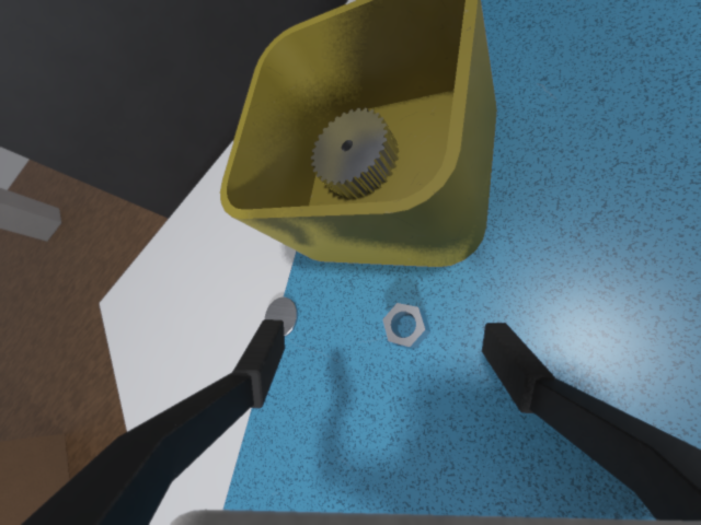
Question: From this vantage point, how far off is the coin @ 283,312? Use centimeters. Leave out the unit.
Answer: 20.8

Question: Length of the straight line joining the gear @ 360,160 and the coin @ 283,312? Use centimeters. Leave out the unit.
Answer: 10.4

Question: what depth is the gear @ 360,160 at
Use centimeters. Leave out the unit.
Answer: 18.7

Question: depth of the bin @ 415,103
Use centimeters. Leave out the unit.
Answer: 20.5

